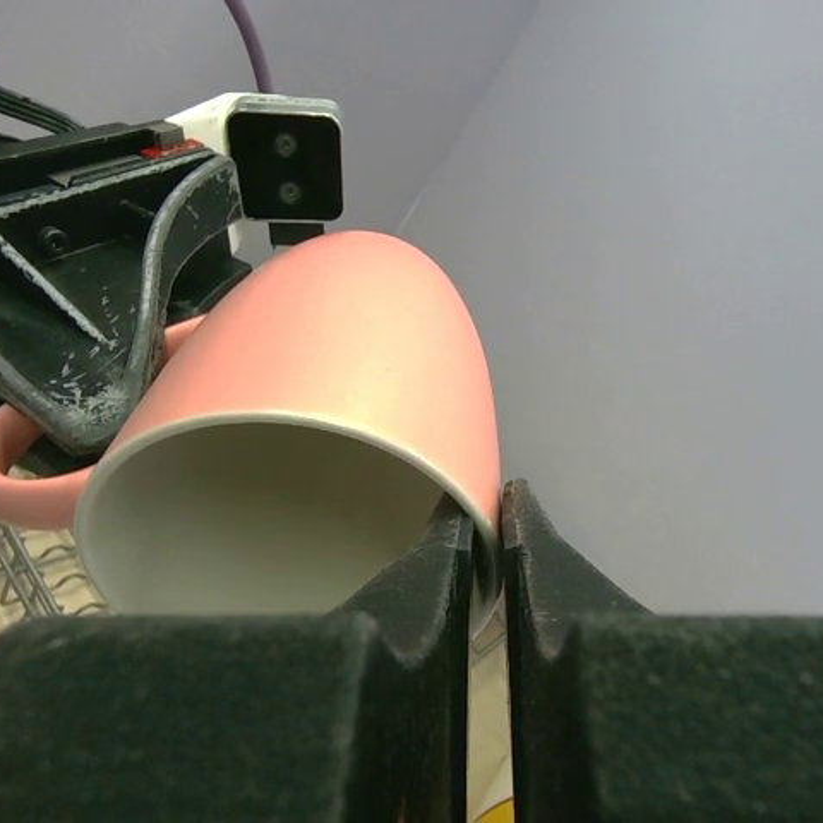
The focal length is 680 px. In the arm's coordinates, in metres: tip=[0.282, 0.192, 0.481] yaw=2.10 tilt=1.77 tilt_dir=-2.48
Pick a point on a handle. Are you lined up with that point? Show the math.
Handle: pixel (19, 501)
Where the gripper would land if it went straight down: (488, 491)
Gap right in the image ≈ -0.085 m
Gap up in the image ≈ -0.011 m
Image right, in the arm's axes = (cos(yaw), sin(yaw)) = (cos(2.10), sin(2.10)) = (-0.505, 0.863)
Image up, in the arm's axes = (-sin(yaw), cos(yaw)) = (-0.863, -0.505)
Move = gap right × image right + gap up × image up = -0.085 × (-0.505, 0.863) + (-0.011) × (-0.863, -0.505) = (0.052, -0.068) m
Goal = tip + move = (0.282, 0.192) + (0.052, -0.068) = (0.334, 0.124) m
Length of the move = √(0.052² + (-0.068)²) = 0.086 m
Lined up (within 0.02 m)? 0.086 ≥ 0.02, so no
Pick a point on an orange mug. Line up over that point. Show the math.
Orange mug: pixel (294, 446)
Where the gripper would land if it went straight down: (488, 491)
Gap right in the image ≈ -0.038 m
Gap up in the image ≈ 0.026 m
Image right, in the arm's axes = (cos(yaw), sin(yaw)) = (cos(2.10), sin(2.10)) = (-0.505, 0.863)
Image up, in the arm's axes = (-sin(yaw), cos(yaw)) = (-0.863, -0.505)
Move = gap right × image right + gap up × image up = -0.038 × (-0.505, 0.863) + 0.026 × (-0.863, -0.505) = (-0.003, -0.046) m
Goal = tip + move = (0.282, 0.192) + (-0.003, -0.046) = (0.279, 0.146) m
Length of the move = √((-0.003)² + (-0.046)²) = 0.046 m
Lined up before the move (within 0.02 m)? 0.046 ≥ 0.02, so no
